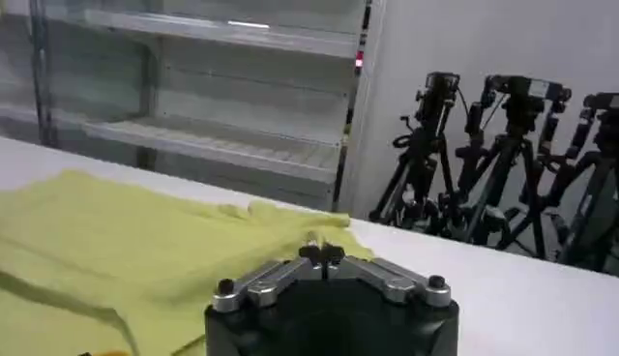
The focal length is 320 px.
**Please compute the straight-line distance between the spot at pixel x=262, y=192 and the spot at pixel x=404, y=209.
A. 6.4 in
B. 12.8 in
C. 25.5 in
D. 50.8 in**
C.

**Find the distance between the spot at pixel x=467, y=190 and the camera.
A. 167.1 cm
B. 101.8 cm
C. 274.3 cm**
B.

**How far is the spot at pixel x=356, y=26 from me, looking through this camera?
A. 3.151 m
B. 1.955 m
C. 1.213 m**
C.

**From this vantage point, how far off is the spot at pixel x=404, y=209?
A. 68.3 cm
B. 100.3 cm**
B.

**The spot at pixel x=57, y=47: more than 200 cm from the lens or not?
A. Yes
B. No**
B.

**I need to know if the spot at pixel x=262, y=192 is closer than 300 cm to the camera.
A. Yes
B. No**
A.

